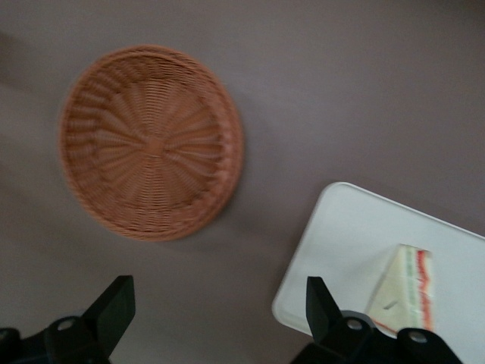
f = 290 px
In the gripper's frame, the round reddish-brown wicker basket located at (152, 134)'s up/down displacement from the approach line is 0.08m up.
The lateral shift required before the jaws line up with the round reddish-brown wicker basket located at (152, 134) is 0.14m left.
From the lens, the round reddish-brown wicker basket located at (152, 134) is about 0.48m away.
